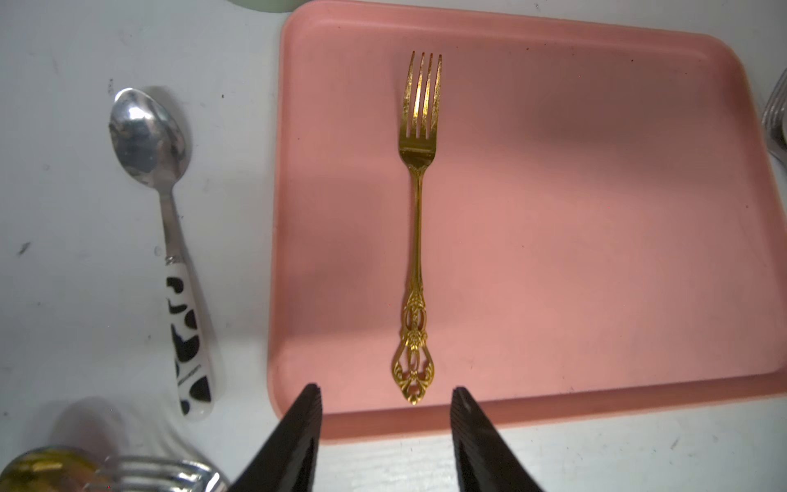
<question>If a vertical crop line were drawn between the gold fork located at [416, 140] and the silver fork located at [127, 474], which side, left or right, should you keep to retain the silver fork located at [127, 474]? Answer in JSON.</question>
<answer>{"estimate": "left"}</answer>
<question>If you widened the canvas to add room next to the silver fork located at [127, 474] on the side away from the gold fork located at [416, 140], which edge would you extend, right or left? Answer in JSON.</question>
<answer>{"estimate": "left"}</answer>
